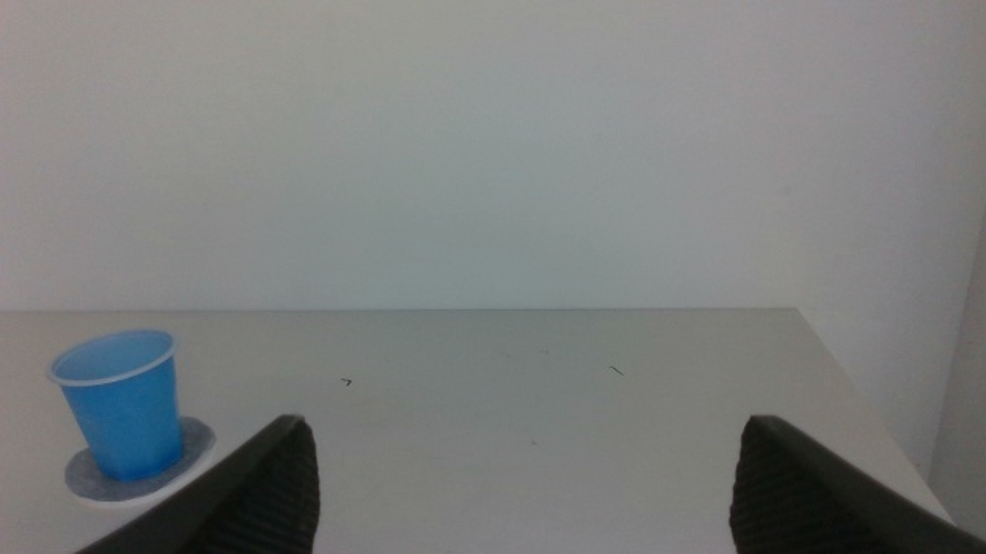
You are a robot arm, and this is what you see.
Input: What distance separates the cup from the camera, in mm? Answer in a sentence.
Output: The depth of the cup is 402 millimeters.
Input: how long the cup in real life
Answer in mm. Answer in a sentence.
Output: The length of the cup is about 92 millimeters.
